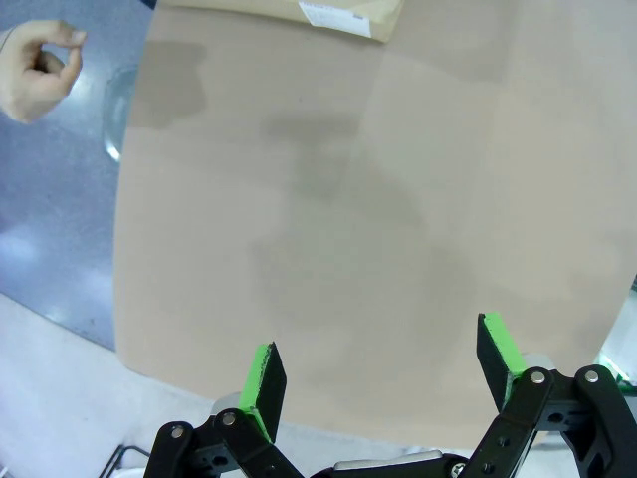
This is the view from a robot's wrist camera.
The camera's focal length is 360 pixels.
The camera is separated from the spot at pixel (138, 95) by three hundred five millimetres.
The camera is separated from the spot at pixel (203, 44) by two hundred eighty-eight millimetres.
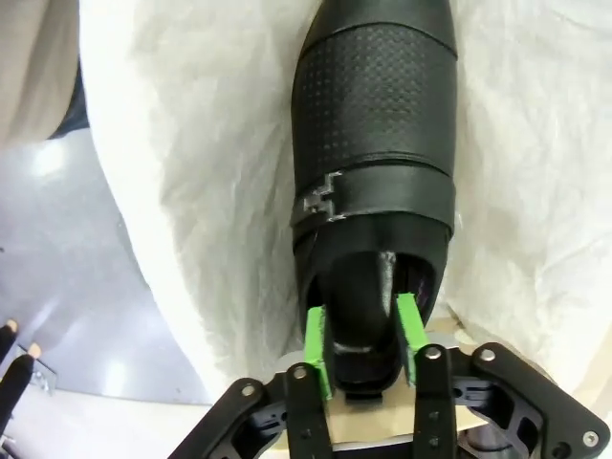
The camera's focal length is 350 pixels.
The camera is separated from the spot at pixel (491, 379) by eighty-nine millimetres.
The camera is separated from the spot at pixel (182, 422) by one thousand seven hundred fifty-seven millimetres.
